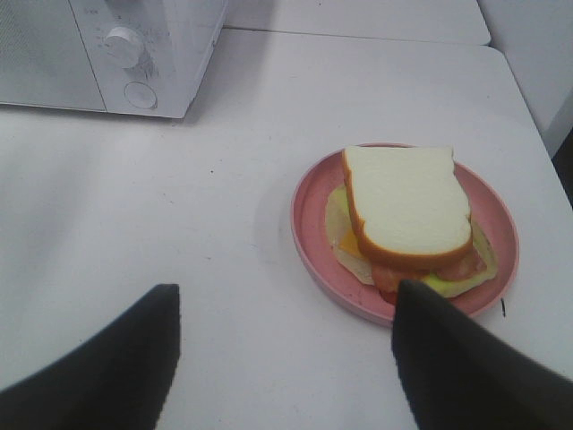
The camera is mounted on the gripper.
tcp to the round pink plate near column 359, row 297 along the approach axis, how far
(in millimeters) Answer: 231 millimeters forward.
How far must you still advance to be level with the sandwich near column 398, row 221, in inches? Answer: Looks like 10 inches.
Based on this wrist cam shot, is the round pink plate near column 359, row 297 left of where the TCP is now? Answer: no
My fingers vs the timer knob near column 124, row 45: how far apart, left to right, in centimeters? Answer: Something like 15 centimeters left.
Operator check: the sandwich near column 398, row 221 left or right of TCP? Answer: I'd say right.
